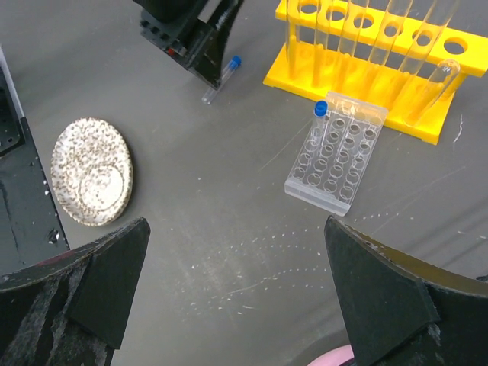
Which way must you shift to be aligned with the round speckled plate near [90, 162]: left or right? left
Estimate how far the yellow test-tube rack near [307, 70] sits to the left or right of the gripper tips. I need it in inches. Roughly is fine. right by 4
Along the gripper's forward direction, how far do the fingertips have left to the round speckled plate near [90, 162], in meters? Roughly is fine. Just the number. 0.21
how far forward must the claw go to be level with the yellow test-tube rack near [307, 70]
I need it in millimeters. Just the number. 299
